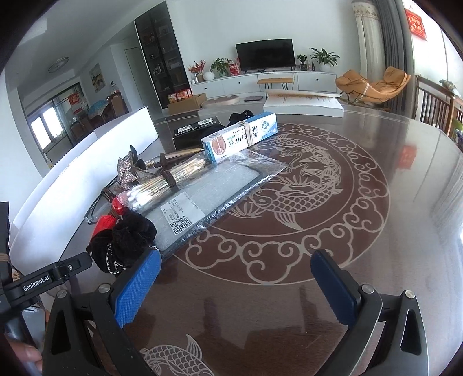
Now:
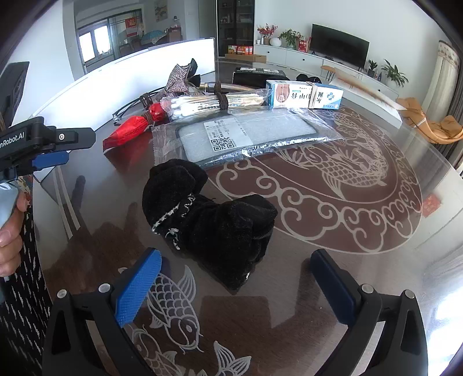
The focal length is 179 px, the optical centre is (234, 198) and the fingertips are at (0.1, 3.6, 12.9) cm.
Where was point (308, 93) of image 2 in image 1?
[243, 133]
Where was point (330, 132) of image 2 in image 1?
[272, 166]
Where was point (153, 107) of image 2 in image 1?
[114, 203]
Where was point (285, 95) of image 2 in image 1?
[222, 146]
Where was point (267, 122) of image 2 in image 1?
[213, 185]
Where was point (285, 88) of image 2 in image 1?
[220, 140]
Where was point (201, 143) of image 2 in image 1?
[164, 230]
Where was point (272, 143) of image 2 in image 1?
[221, 207]
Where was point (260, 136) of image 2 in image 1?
[210, 203]
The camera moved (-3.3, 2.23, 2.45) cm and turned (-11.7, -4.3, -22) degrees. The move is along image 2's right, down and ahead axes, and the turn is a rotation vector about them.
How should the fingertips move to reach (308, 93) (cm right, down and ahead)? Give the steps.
In image 1: (243, 133)
Lens distortion: too large to triangulate
Estimated depth ≈ 22.9 cm
Right of the camera ≈ 11.8 cm
Down from the camera ≈ -16.7 cm
Offset = (right, down, depth) − fingertips = (11.8, -16.7, 22.9) − (0.1, 3.6, 12.9) = (11.7, -20.3, 10.0) cm
Between the fingers? no
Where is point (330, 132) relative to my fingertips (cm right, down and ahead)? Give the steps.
In image 1: (272, 166)
Lens distortion: too large to triangulate
Estimated depth ≈ 19.2 cm
Right of the camera ≈ 12.1 cm
Down from the camera ≈ -8.4 cm
Offset = (right, down, depth) − fingertips = (12.1, -8.4, 19.2) − (0.1, 3.6, 12.9) = (12.0, -12.0, 6.3) cm
Between the fingers? no
